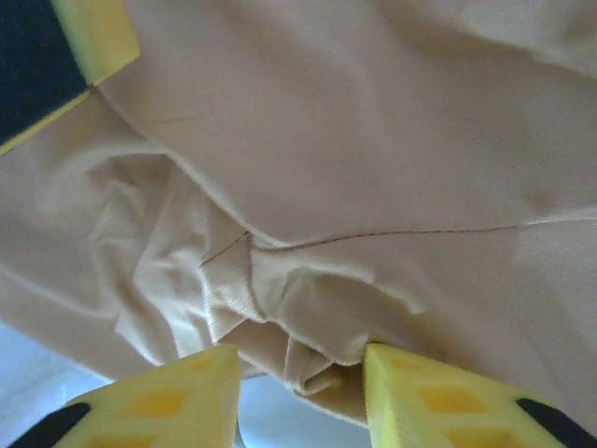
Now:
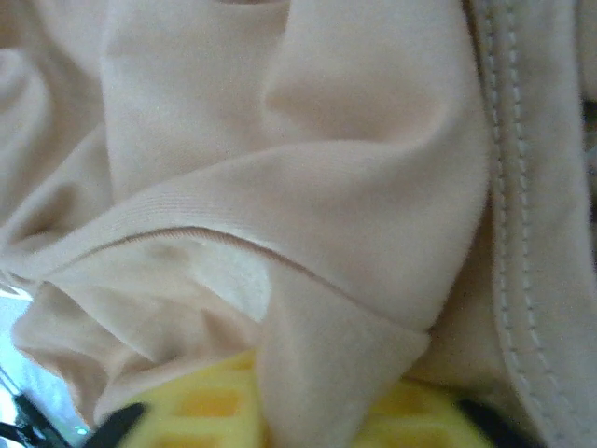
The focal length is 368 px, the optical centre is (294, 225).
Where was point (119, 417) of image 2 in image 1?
on the gripper
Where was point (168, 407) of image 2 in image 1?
on the gripper
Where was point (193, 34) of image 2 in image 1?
out of view
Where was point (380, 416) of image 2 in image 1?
on the gripper
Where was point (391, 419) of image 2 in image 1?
on the gripper
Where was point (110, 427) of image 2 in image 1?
on the gripper
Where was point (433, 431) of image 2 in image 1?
on the gripper
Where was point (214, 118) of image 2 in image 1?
out of view
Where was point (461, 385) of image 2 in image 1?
on the gripper
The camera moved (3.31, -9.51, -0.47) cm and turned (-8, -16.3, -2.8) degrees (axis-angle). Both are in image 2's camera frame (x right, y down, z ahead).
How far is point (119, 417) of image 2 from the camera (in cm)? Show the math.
Match in image 1: it moves with the camera, so can't triangulate
Depth by eye ~ 6.0 cm
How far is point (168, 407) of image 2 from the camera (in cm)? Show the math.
Match in image 1: it moves with the camera, so can't triangulate
Depth by eye ~ 6.3 cm
